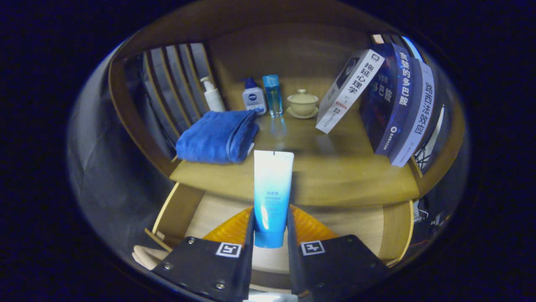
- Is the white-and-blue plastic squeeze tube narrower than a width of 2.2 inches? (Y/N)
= Y.
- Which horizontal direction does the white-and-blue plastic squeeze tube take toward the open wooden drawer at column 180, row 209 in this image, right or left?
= left
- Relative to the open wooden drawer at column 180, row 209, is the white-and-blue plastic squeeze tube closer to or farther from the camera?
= closer
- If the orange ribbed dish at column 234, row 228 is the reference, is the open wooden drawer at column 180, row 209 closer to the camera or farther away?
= farther
